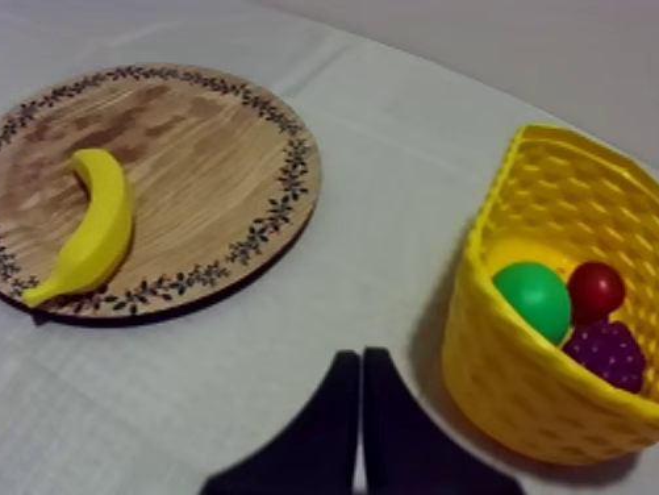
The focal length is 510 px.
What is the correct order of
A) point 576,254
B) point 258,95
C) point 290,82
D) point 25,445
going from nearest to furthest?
point 25,445 < point 576,254 < point 258,95 < point 290,82

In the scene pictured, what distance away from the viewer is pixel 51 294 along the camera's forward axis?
0.878 ft

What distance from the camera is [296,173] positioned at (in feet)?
1.286

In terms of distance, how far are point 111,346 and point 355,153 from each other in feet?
0.864

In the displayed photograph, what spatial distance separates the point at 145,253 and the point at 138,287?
32 millimetres

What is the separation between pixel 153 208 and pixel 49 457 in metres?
0.189

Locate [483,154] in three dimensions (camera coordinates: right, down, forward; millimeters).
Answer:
(149, -91, 477)

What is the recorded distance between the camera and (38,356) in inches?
10.35

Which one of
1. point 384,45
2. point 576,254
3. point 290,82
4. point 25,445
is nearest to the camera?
point 25,445

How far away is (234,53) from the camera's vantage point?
1.744 ft

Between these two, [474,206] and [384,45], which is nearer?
[474,206]

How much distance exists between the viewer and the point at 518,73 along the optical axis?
22.29 inches

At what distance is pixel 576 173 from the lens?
1.154 feet

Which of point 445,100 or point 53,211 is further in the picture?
point 445,100

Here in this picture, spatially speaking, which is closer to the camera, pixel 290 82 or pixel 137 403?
pixel 137 403

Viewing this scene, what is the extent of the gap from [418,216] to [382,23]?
1.088 ft

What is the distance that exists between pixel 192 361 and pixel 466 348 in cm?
15.2

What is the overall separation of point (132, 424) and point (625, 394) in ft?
0.802

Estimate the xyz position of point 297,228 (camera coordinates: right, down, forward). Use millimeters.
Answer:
(-21, -13, 348)

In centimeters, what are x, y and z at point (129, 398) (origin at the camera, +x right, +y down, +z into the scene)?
(-11.2, 8.2, 25.9)

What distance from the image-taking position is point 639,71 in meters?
0.497

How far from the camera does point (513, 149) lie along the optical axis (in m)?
0.296

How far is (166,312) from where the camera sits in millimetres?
300
